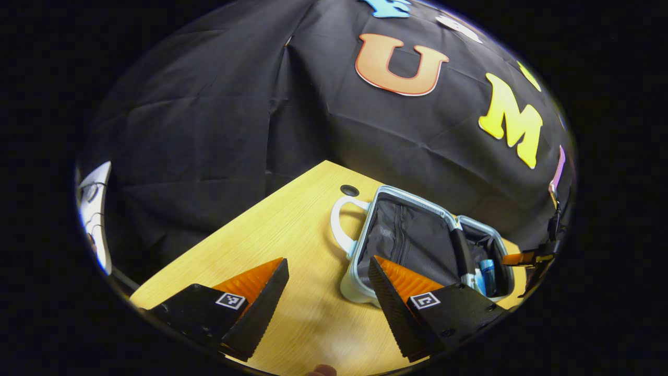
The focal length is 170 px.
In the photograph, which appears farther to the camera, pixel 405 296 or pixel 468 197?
pixel 468 197

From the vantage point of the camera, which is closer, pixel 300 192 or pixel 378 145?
pixel 300 192

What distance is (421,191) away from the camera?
504 millimetres

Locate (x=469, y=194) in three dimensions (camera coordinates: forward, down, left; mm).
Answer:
(437, 12, -476)

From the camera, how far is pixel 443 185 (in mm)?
467

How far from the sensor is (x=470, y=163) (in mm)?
392

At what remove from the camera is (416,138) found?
436 mm

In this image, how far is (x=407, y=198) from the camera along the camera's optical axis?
35.9 centimetres

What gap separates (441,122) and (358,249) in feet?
1.548

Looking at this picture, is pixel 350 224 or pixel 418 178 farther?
pixel 418 178

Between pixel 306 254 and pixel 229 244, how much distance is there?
0.381 feet

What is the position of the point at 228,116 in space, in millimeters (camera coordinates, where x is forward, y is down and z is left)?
(395, -262, 322)

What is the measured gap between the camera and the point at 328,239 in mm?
268

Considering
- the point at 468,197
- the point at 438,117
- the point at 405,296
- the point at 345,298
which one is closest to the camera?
the point at 405,296

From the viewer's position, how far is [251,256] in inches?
7.77

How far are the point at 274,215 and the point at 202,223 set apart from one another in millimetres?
511

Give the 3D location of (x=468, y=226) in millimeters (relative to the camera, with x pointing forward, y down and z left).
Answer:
(343, 115, -383)

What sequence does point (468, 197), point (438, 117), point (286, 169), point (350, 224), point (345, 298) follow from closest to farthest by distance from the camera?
point (345, 298) < point (350, 224) < point (438, 117) < point (468, 197) < point (286, 169)

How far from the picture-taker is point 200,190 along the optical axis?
46.6cm

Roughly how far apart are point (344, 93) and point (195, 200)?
2.203 ft

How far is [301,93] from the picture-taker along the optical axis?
0.466m

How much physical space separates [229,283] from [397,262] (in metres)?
0.220

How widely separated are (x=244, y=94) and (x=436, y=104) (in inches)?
22.96
